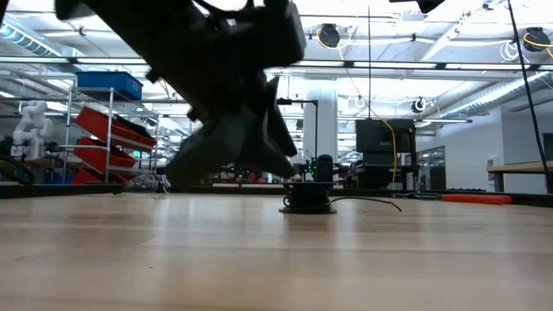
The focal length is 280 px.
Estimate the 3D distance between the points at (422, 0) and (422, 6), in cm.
0.9
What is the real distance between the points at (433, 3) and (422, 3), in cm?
2.9
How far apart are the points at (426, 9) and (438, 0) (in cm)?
2.4
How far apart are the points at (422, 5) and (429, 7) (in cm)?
2.0
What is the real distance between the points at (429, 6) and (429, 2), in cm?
2.4
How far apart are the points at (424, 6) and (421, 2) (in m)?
0.008
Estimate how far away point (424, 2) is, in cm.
42.3
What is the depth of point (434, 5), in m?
0.398
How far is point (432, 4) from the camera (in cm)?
39.9
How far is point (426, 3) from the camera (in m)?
0.423
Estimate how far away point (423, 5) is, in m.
0.424
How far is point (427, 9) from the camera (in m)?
0.413
